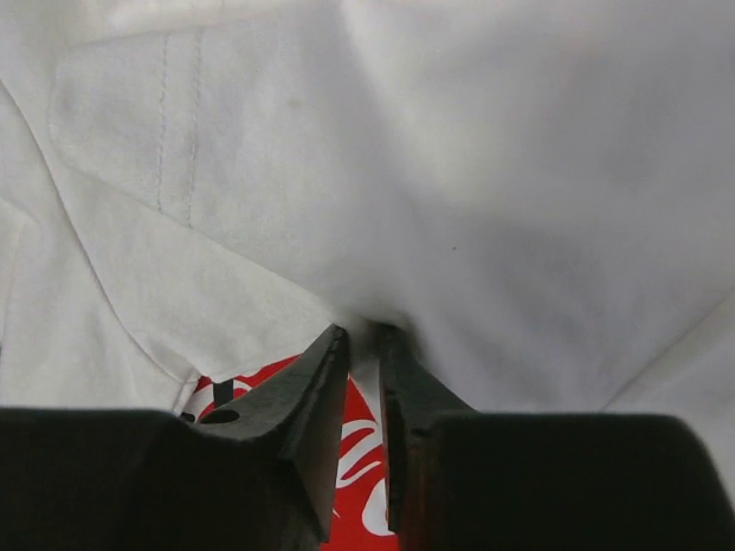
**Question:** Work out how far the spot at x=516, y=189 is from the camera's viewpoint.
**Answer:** Maybe 12.2 cm.

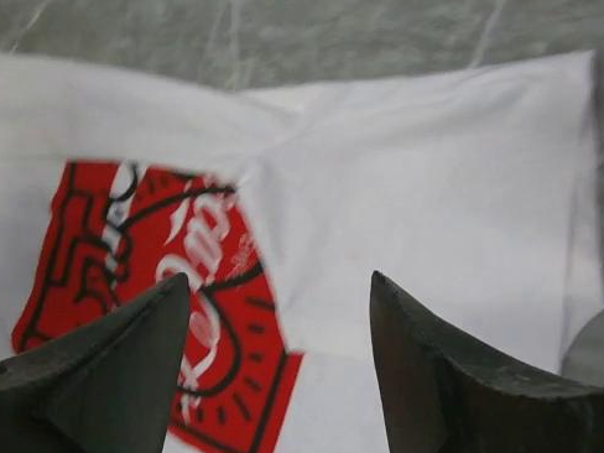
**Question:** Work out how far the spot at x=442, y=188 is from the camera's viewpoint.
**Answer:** Maybe 33.5 cm.

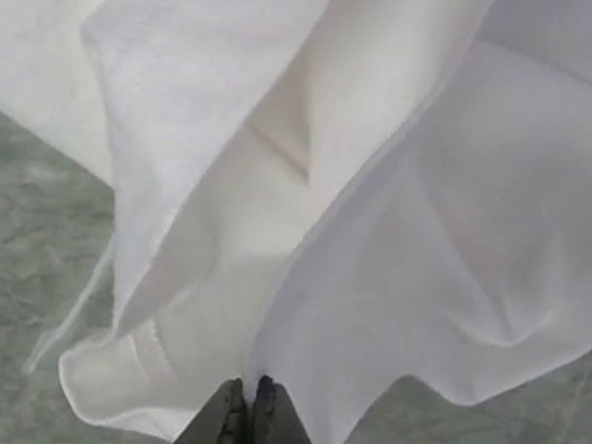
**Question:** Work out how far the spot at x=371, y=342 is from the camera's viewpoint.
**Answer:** Maybe 20.1 cm.

